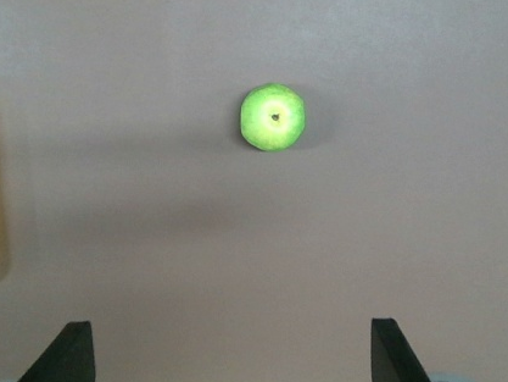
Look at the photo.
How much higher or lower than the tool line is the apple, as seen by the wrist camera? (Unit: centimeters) up by 5.9 centimeters
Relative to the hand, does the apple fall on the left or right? right
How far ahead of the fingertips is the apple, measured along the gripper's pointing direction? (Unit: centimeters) 37.0 centimeters
